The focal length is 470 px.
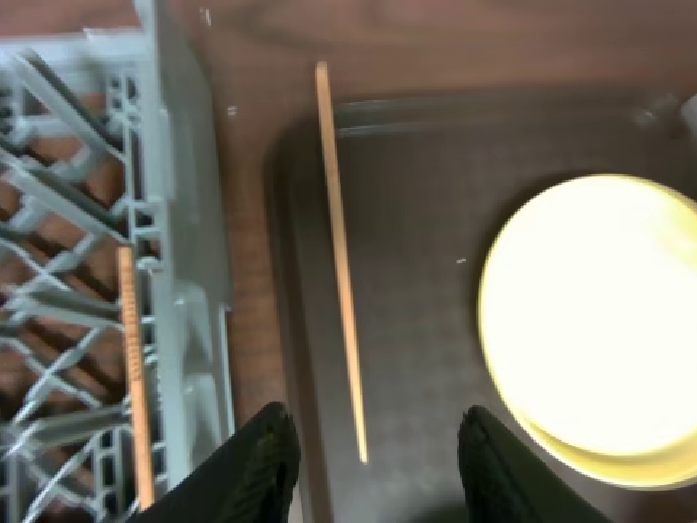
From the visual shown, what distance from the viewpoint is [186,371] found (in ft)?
0.639

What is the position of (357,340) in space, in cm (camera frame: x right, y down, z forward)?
(0.6, 4.6, 27.6)

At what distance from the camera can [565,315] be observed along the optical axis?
286 millimetres

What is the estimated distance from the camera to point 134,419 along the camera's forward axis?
0.788ft

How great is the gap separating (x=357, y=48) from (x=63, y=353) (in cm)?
25.9

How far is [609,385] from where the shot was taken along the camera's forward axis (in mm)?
278

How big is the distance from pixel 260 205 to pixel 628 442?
0.865ft

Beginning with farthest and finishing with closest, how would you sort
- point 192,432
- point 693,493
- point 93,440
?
point 693,493 > point 93,440 > point 192,432

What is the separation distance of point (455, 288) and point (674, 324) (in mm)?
145

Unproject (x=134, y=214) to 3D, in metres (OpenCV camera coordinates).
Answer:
(-0.119, -0.026, 0.269)

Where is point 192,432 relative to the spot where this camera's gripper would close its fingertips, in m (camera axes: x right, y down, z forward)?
(-0.066, 0.033, 0.094)

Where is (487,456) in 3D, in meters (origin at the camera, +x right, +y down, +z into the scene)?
(0.022, 0.031, 0.074)

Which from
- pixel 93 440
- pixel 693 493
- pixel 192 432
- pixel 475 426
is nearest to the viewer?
pixel 475 426

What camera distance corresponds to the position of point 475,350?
28.0 cm

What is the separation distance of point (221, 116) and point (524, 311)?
22.6 centimetres

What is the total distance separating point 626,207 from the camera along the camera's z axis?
0.296 metres

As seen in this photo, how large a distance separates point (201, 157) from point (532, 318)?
213 millimetres

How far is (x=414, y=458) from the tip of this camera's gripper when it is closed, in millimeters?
190

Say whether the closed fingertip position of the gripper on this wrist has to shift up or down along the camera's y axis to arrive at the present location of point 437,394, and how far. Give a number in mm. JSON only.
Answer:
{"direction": "down", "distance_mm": 44}

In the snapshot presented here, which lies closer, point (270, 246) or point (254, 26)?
point (270, 246)

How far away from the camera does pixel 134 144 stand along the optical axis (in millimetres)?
279

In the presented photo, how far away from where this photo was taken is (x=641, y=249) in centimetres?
29.7

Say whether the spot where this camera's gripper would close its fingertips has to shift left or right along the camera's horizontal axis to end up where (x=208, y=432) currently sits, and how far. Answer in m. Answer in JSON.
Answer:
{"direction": "left", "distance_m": 0.066}

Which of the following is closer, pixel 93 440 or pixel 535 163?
pixel 93 440

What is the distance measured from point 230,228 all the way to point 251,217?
0.048 ft

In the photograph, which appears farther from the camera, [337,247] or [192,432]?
[337,247]

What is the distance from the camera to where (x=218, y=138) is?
0.984ft
